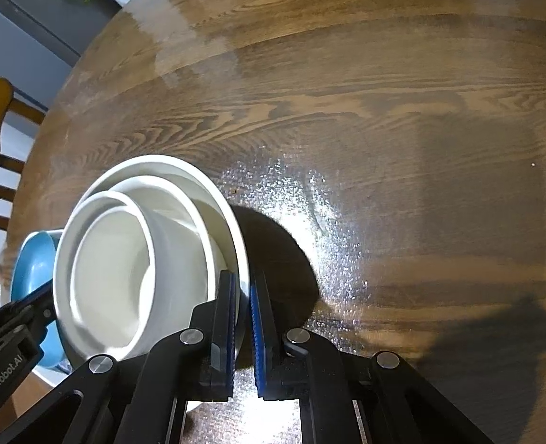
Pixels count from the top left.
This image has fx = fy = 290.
Q1. Point [122, 183] or point [103, 431], which one's closer?
A1. point [103, 431]

Q2. Which of point [199, 154] or point [405, 209] is the shorter distance from the camera?
A2. point [405, 209]

Q3. Which of these is closer to the viewer: point [284, 19] or point [136, 251]?
A3. point [136, 251]

Q4. Distance of point [103, 431] relative to point [122, 183], in cm? Roughly is fine. Write numbers in words.
A4. fourteen centimetres

